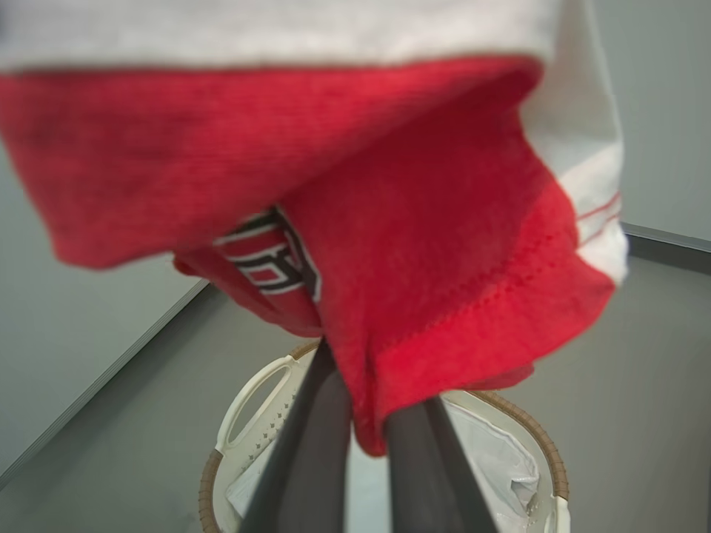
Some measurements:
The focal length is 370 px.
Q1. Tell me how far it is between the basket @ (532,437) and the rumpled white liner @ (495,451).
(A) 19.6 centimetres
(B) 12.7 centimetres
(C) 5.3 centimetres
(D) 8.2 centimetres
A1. (C)

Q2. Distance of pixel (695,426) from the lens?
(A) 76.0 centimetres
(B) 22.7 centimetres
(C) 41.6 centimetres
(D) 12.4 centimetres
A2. (C)

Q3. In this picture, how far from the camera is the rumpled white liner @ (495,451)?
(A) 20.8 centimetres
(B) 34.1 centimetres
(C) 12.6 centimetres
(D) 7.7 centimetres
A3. (B)

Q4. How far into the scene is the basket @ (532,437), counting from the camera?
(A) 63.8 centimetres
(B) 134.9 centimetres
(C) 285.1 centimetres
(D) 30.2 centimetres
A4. (D)

